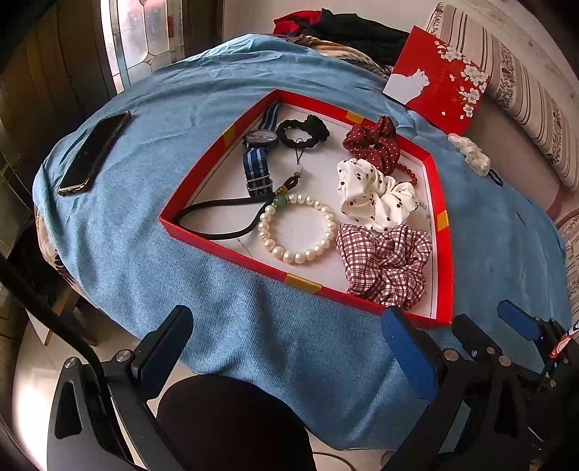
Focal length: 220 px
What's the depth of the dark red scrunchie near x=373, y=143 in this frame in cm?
The dark red scrunchie near x=373, y=143 sits about 24.3 centimetres away.
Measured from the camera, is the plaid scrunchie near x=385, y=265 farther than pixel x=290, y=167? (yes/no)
No.
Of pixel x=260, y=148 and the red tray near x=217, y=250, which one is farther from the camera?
Pixel x=260, y=148, by depth.
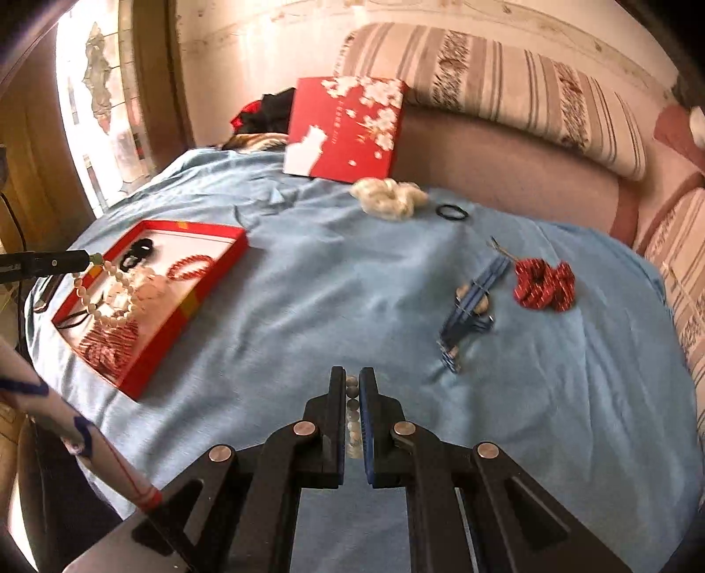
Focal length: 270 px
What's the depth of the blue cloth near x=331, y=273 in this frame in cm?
The blue cloth near x=331, y=273 sits about 31.9 centimetres away.
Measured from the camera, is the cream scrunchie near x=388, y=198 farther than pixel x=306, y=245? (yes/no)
Yes.
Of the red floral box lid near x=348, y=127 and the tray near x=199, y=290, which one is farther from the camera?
The red floral box lid, by depth.
